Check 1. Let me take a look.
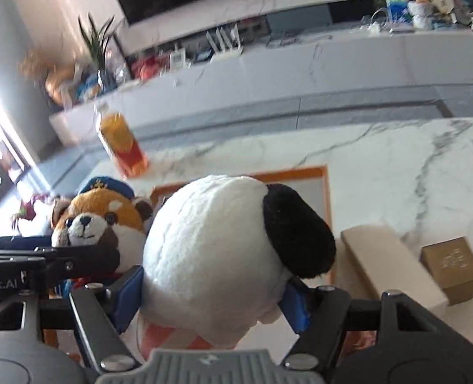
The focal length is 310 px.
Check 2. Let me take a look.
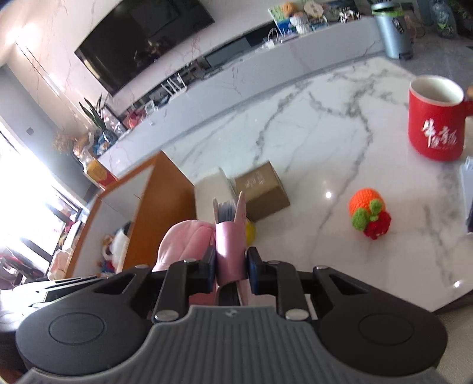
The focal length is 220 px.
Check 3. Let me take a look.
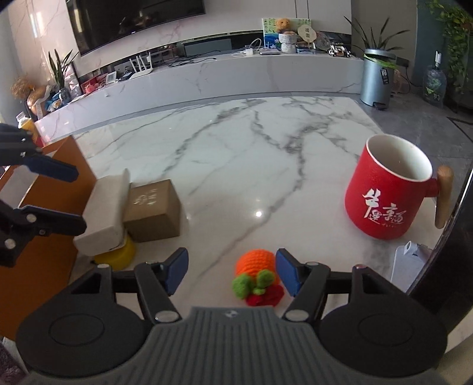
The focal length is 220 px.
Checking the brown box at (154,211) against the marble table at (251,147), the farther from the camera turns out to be the marble table.
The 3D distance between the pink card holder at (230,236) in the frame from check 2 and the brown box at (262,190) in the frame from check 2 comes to 0.16 m.
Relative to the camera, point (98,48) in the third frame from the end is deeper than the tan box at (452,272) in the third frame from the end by 1.67 m.
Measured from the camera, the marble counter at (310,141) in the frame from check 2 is 0.36 m away.
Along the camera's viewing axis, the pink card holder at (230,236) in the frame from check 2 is 0.13 m out.
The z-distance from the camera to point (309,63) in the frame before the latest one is 1.39 m.
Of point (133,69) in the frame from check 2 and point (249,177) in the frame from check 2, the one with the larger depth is point (133,69) in the frame from check 2.
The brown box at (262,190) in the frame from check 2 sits 0.28 m from the camera.
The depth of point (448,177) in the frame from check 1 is 0.40 m.
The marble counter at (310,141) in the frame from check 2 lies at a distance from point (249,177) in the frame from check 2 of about 0.14 m.
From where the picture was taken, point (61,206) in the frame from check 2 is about 2.38 m away.
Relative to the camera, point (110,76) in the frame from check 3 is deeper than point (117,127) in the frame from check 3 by 1.07 m.
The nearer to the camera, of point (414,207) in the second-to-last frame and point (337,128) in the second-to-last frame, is point (414,207) in the second-to-last frame.
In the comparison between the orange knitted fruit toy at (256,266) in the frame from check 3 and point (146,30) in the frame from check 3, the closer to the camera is the orange knitted fruit toy at (256,266) in the frame from check 3.
